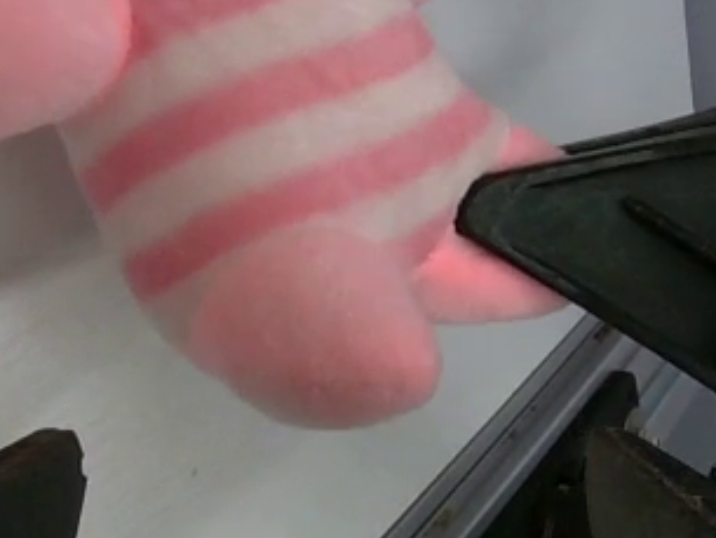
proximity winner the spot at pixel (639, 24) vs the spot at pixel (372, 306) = The spot at pixel (372, 306).
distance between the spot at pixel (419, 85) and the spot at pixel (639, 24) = 14 in.
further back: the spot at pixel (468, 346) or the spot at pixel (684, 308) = The spot at pixel (468, 346).
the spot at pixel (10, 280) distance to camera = 9 in.
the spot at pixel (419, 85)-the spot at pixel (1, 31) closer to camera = The spot at pixel (1, 31).
